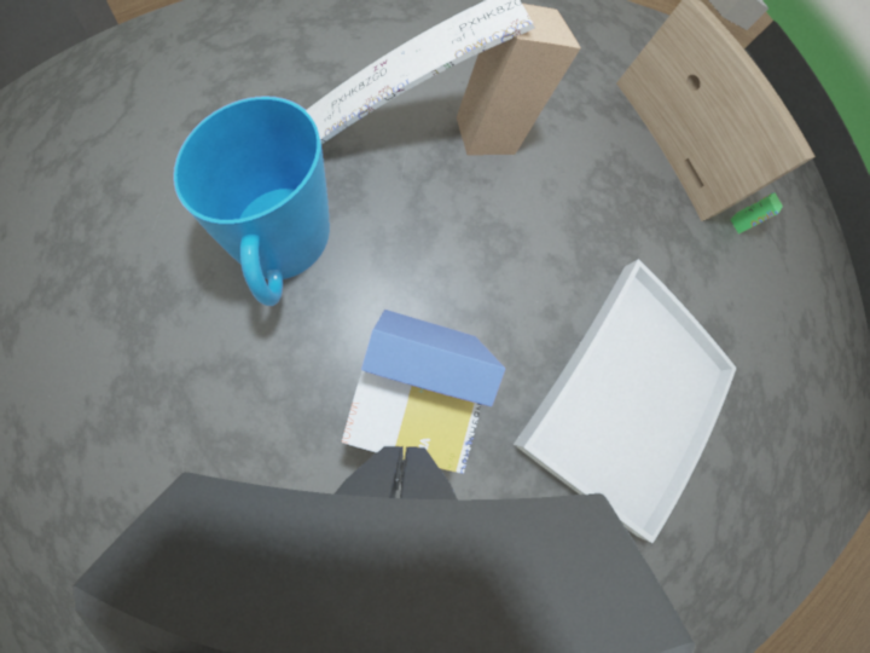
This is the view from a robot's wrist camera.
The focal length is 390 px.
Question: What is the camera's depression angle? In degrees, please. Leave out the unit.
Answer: 76

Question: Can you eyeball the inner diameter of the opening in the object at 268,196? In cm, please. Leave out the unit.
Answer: 8.1

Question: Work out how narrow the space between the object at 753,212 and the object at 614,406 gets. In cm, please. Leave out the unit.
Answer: 17.8

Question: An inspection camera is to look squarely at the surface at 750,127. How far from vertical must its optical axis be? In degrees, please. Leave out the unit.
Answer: 90

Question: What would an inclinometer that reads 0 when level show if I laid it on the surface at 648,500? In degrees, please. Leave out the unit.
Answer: 0

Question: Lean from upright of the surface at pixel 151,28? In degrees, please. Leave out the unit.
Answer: 90

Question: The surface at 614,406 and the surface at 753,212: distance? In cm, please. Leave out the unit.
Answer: 30.2

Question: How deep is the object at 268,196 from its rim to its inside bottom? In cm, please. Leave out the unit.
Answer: 10.3

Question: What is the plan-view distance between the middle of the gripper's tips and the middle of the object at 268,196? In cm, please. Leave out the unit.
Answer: 16.7

